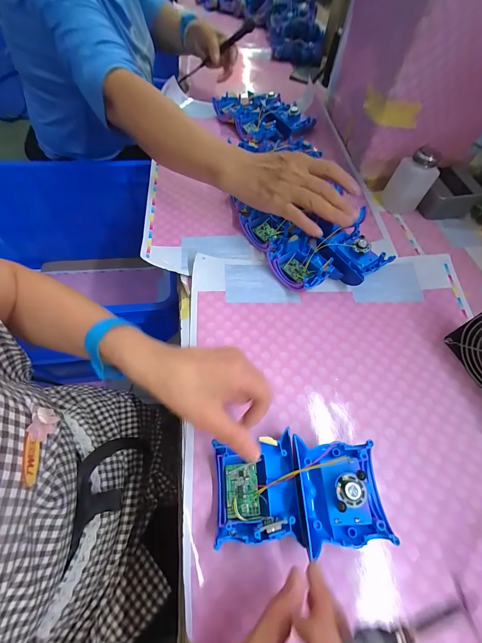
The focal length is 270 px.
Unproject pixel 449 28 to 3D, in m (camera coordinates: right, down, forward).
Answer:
(0.272, -0.382, 0.354)

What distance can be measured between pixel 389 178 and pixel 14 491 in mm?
667

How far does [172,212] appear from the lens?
471 millimetres

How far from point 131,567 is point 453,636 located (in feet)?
1.168

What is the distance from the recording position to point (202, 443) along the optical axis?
290 mm

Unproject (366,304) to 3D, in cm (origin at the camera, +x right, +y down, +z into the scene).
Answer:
(18.7, -2.5, 40.3)

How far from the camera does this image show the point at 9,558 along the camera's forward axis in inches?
7.04

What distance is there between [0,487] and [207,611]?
186 mm

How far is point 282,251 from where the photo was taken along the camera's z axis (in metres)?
0.409

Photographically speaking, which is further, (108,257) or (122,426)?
(108,257)

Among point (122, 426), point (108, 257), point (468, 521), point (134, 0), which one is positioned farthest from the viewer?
point (108, 257)

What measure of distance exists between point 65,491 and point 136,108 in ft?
1.698

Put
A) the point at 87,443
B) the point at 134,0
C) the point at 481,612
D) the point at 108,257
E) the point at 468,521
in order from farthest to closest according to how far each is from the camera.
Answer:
the point at 108,257 → the point at 134,0 → the point at 87,443 → the point at 468,521 → the point at 481,612

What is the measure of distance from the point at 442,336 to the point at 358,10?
22.61 inches

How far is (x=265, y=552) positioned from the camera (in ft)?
0.806

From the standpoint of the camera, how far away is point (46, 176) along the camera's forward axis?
2.311 feet

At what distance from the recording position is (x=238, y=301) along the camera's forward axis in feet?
1.279

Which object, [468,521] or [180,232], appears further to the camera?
[180,232]

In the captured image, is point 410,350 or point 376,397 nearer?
point 376,397

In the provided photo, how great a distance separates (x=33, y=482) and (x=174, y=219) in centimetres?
39.3

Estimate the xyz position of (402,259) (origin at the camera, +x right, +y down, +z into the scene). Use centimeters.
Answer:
(26.0, -10.0, 43.8)

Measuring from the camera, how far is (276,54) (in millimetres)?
961

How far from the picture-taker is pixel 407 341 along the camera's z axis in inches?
14.66
